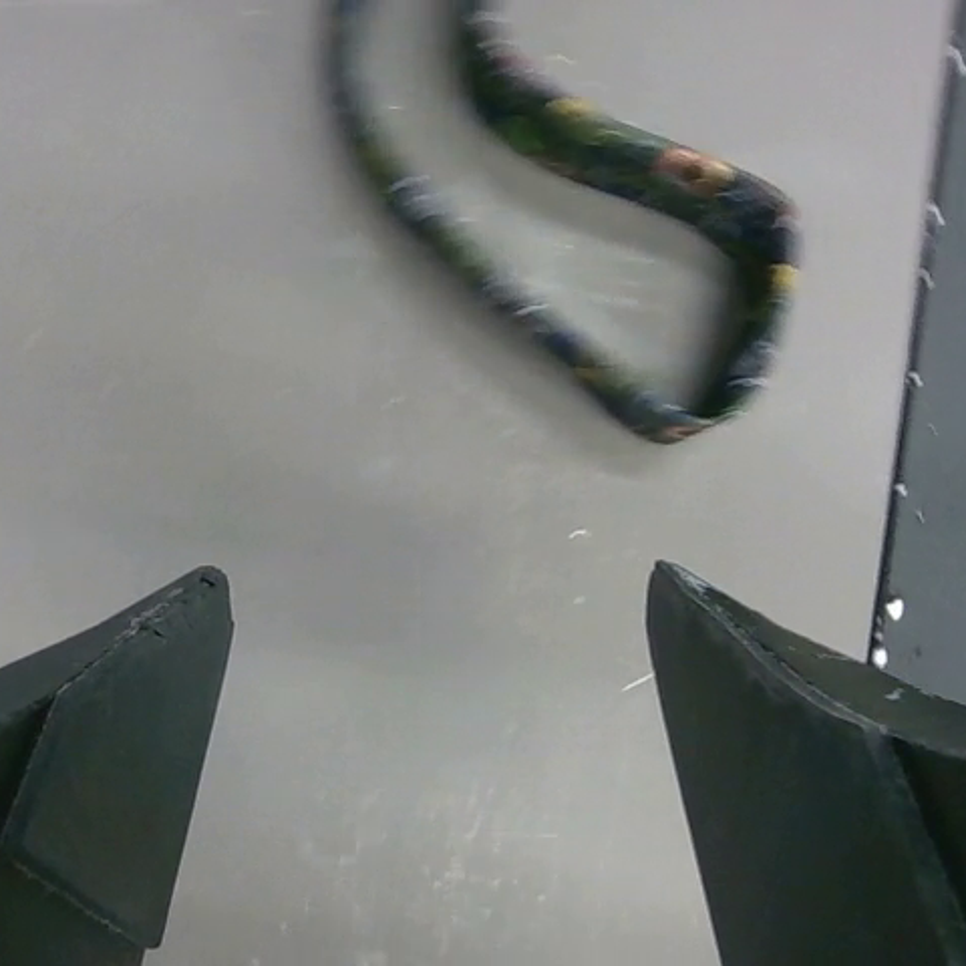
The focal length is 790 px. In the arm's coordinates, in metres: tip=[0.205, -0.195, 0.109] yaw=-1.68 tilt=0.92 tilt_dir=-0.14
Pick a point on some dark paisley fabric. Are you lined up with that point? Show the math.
Dark paisley fabric: pixel (739, 212)
Where the gripper would land if it went straight down: (428, 560)
Offset right in the image ≈ 0.099 m
Offset up in the image ≈ 0.108 m
Image right, in the arm's axes = (cos(yaw), sin(yaw)) = (cos(-1.68), sin(-1.68)) = (-0.109, -0.994)
Image up, in the arm's axes = (-sin(yaw), cos(yaw)) = (0.994, -0.109)
Move = offset right * image right + offset up * image up = 0.099 * (-0.109, -0.994) + 0.108 * (0.994, -0.109) = (0.097, -0.110) m
Goal = tip + move = (0.205, -0.195) + (0.097, -0.110) = (0.302, -0.305) m
Distance to move = sqrt(0.097^2 + (-0.110)^2) = 0.147 m
Lined up (within 0.02 m)? 0.147 >= 0.02, so no
